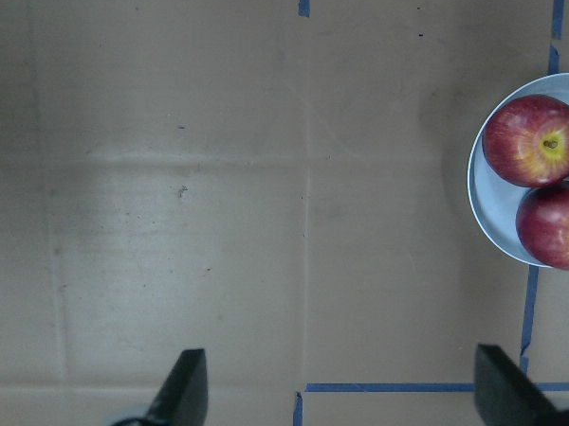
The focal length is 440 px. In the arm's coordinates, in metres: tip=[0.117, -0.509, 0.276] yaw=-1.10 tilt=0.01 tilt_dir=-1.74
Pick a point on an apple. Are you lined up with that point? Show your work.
Apple: at (534, 137)
Going straight down, the gripper lands at: (316, 230)
Offset right in the picture ≈ 0.174 m
Offset up in the picture ≈ 0.086 m
Picture right, in the arm's axes = (cos(yaw), sin(yaw)) = (cos(-1.10), sin(-1.10)) = (0.454, -0.891)
Picture up, in the arm's axes = (-sin(yaw), cos(yaw)) = (0.891, 0.454)
Move = offset right × picture right + offset up × picture up = 0.174 × (0.454, -0.891) + 0.086 × (0.891, 0.454) = (0.156, -0.116) m
Target = tip + move = (0.117, -0.509) + (0.156, -0.116) = (0.273, -0.625) m
Length of the move = √(0.156² + (-0.116)²) = 0.194 m
Lined up (within 0.02 m)? 0.194 ≥ 0.02, so no
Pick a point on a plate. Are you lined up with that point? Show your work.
Plate: at (494, 198)
Going straight down, the gripper lands at: (316, 230)
Offset right in the picture ≈ 0.171 m
Offset up in the picture ≈ 0.030 m
Picture right, in the arm's axes = (cos(yaw), sin(yaw)) = (cos(-1.10), sin(-1.10)) = (0.454, -0.891)
Picture up, in the arm's axes = (-sin(yaw), cos(yaw)) = (0.891, 0.454)
Move = offset right × picture right + offset up × picture up = 0.171 × (0.454, -0.891) + 0.030 × (0.891, 0.454) = (0.104, -0.139) m
Target = tip + move = (0.117, -0.509) + (0.104, -0.139) = (0.221, -0.648) m
Length of the move = √(0.104² + (-0.139)²) = 0.174 m
Lined up (within 0.02 m)? 0.174 ≥ 0.02, so no
